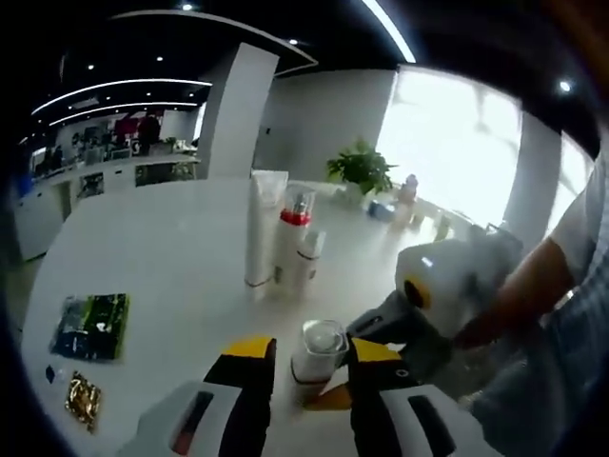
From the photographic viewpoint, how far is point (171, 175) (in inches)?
88.01

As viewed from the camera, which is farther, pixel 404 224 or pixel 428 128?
pixel 428 128

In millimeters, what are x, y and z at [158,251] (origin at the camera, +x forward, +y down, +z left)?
(319, 10, 314)

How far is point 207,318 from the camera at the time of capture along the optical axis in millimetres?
233

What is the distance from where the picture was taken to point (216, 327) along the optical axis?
226 millimetres

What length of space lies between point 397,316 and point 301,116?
312.0 centimetres

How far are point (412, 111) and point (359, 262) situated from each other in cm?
233.8

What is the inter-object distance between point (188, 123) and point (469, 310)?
574.1 centimetres

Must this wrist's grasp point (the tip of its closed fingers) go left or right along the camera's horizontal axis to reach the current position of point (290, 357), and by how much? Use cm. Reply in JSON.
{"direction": "left", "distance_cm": 2.5}

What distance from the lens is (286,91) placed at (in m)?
2.58

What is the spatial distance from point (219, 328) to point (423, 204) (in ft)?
7.26

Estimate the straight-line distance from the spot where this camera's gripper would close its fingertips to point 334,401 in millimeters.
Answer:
78

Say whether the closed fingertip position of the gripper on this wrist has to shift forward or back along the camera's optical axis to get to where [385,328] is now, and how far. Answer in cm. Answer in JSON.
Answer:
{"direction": "forward", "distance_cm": 4.1}

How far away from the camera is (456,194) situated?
5.710ft

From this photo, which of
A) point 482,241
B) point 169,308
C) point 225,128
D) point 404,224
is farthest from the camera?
point 225,128

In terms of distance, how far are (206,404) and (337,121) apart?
2.82 metres

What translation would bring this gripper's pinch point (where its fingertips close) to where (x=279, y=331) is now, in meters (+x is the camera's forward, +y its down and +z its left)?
(0.125, 0.063, 0.043)

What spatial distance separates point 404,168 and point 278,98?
7.886 feet

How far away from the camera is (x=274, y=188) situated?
0.750 feet

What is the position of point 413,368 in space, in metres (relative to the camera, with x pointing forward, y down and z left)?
(0.123, 0.096, -0.079)

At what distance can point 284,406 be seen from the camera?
0.517ft

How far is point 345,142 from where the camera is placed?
2284mm

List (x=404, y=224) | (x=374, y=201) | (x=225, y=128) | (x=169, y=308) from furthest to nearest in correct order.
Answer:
1. (x=225, y=128)
2. (x=374, y=201)
3. (x=404, y=224)
4. (x=169, y=308)

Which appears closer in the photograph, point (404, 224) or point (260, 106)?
point (404, 224)

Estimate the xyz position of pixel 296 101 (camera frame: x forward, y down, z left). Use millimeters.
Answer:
(2523, -2262, 261)

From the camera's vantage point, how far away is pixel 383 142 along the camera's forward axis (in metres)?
2.10

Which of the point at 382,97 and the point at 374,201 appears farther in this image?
the point at 382,97
